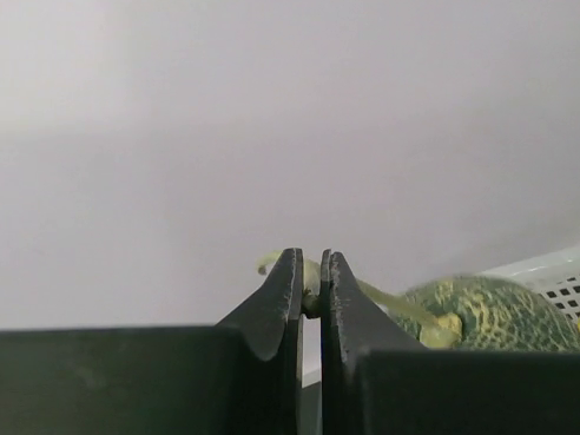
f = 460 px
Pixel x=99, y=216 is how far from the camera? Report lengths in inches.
The camera is separated from pixel x=99, y=216 by 19 inches.

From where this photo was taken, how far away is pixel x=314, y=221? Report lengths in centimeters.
Pixel x=314, y=221 appears at a camera distance of 44 centimeters.

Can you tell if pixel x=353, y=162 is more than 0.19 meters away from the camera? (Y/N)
Y

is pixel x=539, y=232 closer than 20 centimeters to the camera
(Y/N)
N

